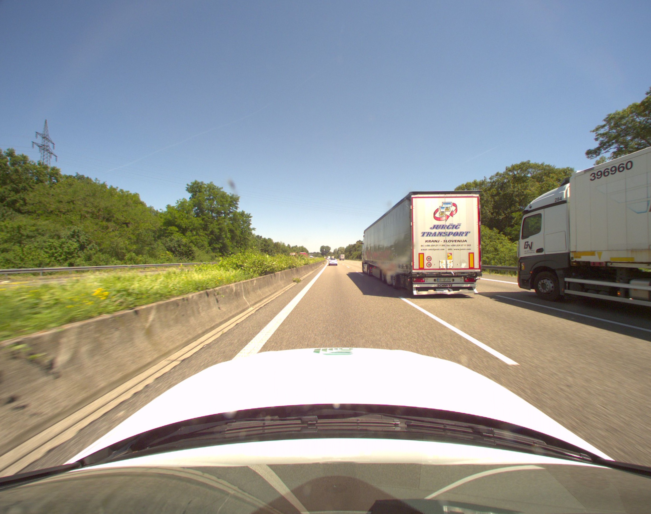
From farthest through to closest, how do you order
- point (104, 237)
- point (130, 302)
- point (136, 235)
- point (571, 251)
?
point (136, 235) → point (104, 237) → point (571, 251) → point (130, 302)

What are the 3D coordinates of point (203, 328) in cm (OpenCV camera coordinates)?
(-256, 145, 490)

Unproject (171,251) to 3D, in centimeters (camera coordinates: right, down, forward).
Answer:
(-2821, -65, 4328)

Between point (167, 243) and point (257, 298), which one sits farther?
point (167, 243)

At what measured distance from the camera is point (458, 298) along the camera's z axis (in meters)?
8.56

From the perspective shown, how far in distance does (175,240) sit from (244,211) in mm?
27541

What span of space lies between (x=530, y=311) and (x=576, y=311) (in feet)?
3.63

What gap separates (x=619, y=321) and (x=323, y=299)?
760cm

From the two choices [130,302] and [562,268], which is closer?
[130,302]

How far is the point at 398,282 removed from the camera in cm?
1086

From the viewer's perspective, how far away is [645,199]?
5.53 metres

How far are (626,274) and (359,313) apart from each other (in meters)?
7.10

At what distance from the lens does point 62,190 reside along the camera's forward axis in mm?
28232

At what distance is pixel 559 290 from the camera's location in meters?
7.88

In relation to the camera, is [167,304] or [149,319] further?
[167,304]

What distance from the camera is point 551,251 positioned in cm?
798

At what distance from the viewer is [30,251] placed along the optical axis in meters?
20.8

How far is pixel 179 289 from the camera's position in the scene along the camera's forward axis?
512cm

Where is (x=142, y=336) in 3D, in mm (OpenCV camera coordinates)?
(-2782, 1182, 3618)

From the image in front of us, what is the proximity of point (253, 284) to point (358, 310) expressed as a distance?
3945 mm

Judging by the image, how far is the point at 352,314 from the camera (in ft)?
21.3

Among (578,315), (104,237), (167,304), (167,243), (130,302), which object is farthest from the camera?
(167,243)

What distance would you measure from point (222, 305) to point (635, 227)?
33.1 feet
